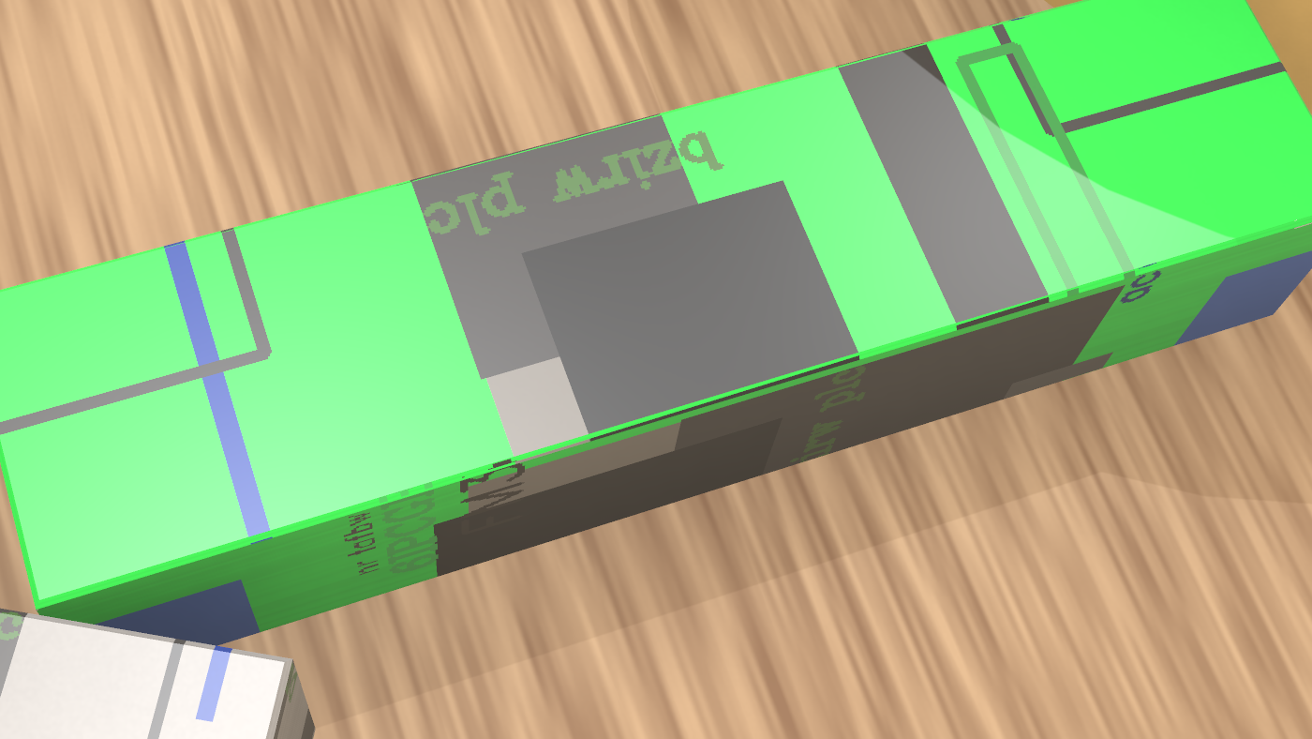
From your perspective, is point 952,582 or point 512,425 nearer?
point 512,425

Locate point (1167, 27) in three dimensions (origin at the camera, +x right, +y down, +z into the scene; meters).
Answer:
(0.079, -0.053, 0.296)

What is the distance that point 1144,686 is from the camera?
0.29 metres

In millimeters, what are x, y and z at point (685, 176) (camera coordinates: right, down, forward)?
(4, -28, 278)

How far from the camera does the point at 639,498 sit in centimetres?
28.9

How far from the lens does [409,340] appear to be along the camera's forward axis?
10.36 inches

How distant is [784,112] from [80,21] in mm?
125

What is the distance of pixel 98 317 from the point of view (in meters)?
0.26

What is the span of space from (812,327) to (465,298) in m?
0.05

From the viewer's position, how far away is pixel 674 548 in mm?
294

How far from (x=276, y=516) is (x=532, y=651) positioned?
52 mm

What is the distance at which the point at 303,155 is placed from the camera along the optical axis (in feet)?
1.04

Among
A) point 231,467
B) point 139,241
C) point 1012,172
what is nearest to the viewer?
point 231,467

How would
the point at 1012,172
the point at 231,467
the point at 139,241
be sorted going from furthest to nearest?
the point at 139,241 → the point at 1012,172 → the point at 231,467

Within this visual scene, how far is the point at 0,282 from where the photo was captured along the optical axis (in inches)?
11.95

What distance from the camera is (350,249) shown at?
26.8cm

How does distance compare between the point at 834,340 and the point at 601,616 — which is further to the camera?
the point at 601,616

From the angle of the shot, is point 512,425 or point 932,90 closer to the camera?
point 512,425

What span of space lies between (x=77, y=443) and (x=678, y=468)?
8.5 centimetres

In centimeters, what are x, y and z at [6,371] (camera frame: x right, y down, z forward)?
(-8.7, 0.0, 25.7)

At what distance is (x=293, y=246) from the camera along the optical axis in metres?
0.27

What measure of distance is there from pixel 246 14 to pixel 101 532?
0.374 ft

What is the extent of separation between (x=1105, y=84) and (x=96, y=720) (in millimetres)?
170
